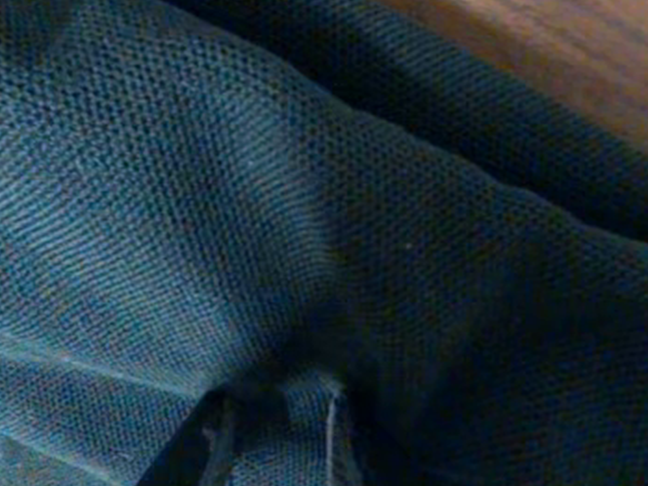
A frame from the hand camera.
(1) In the gripper's frame, where vertically is the black fabric at pixel (84, 195) compared with the gripper's line of pointing? Answer in a sentence.
Solution: Offset is 4.1 centimeters up.
(2) In the left-right direction, how far is the black fabric at pixel (84, 195) from the fingers? Tell me briefly.
Solution: 2.5 centimeters left or so.
(3) In this picture, how far from the camera is the black fabric at pixel (84, 195)? Answer in a sentence.
Solution: It's 7.8 centimeters away.
